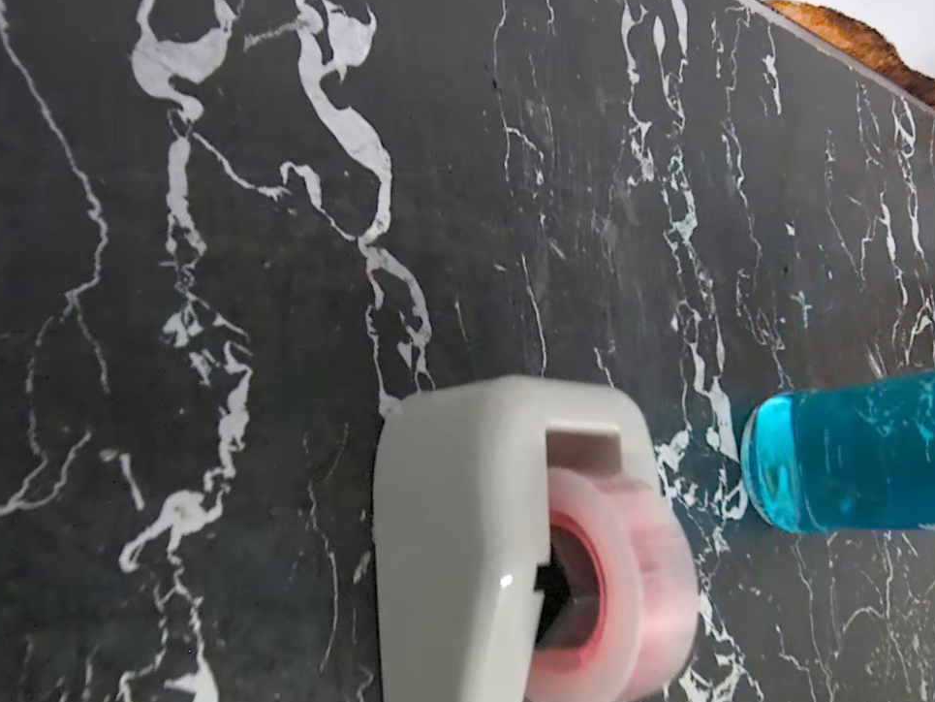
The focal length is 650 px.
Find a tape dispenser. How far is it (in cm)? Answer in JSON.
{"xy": [459, 577], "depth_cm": 13.7}
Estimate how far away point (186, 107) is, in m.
0.15
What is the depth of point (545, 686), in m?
0.14
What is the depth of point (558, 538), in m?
0.14
